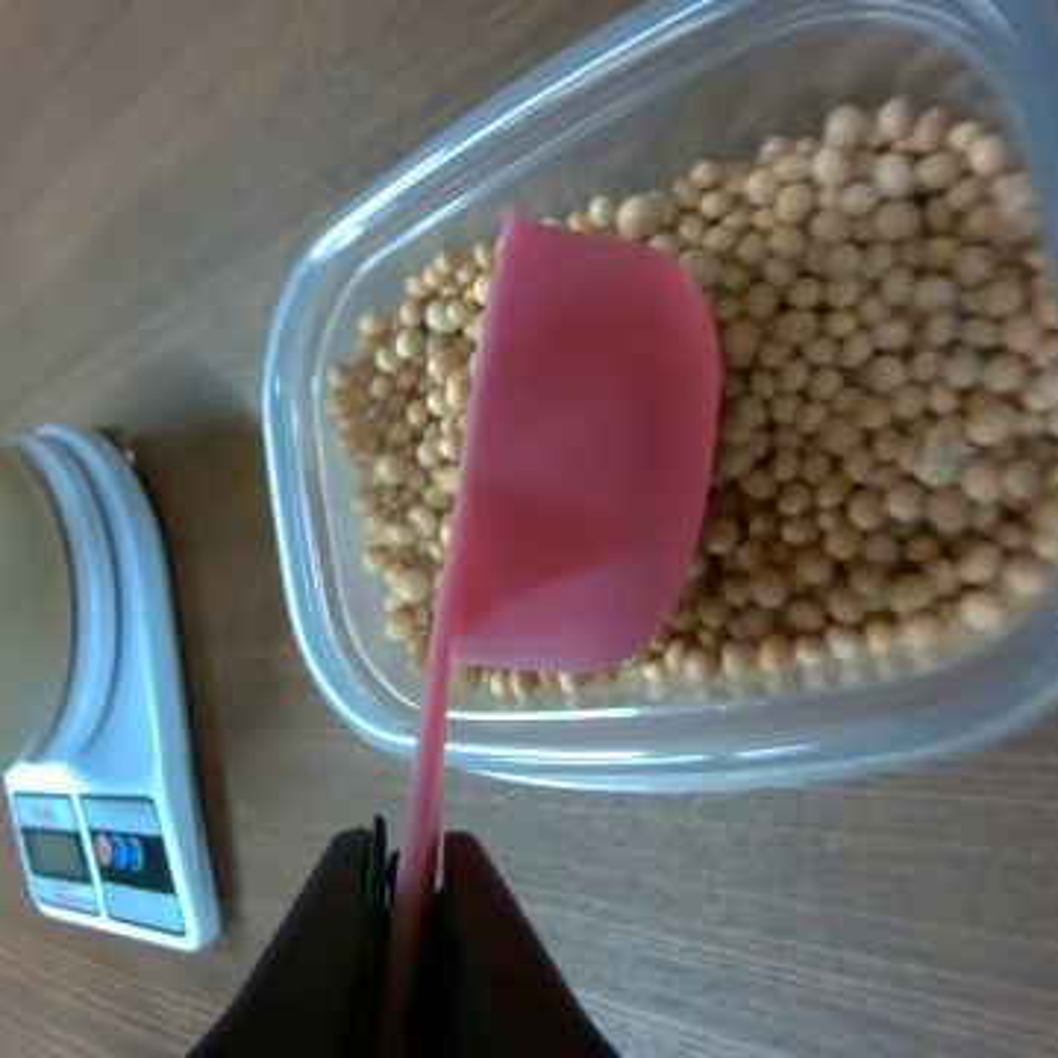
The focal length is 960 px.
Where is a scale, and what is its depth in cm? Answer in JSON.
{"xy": [104, 792], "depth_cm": 38.9}
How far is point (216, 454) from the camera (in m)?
0.363
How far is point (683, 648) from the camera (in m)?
0.173
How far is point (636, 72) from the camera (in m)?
0.152
